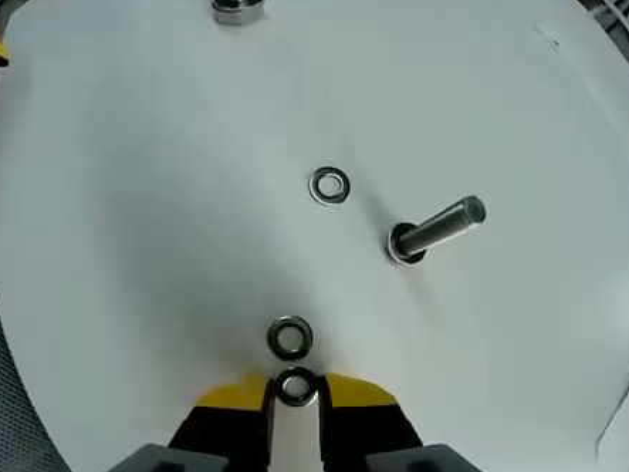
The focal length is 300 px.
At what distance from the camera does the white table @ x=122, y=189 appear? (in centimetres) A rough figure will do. 13 centimetres
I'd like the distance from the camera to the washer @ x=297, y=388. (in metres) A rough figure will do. 0.12 metres
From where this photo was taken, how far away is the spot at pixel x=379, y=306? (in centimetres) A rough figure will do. 13 centimetres
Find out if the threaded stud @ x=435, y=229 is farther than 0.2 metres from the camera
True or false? false
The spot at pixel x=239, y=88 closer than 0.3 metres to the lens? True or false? true
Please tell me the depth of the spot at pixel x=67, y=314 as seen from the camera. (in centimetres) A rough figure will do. 11 centimetres
